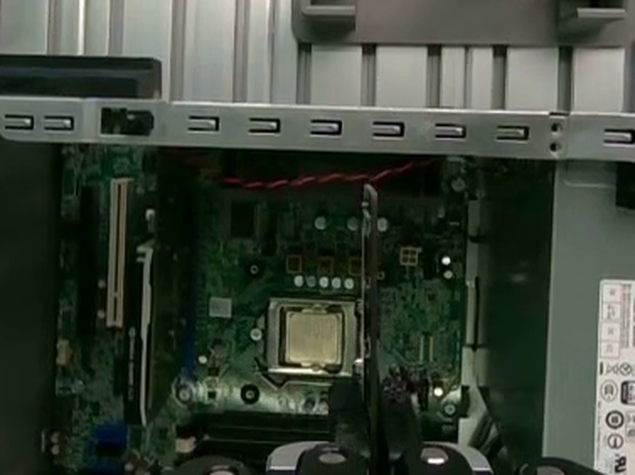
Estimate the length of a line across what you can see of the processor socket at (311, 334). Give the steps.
Physical size ≈ 4.5 cm
Edges: (311, 300), (311, 376)
Apparent size = 376 - 300 = 76 px
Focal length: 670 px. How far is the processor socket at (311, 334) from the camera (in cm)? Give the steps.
Depth = focal length × physical size / apparent size = 670 × 4.5 / 76 = 39.7 cm
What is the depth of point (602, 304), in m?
0.248
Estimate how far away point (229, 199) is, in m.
0.396
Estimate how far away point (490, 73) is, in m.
0.404
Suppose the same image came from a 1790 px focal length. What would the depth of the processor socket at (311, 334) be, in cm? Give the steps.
Depth = focal length × physical size / apparent size = 1790 × 4.5 / 76 = 106.0 cm
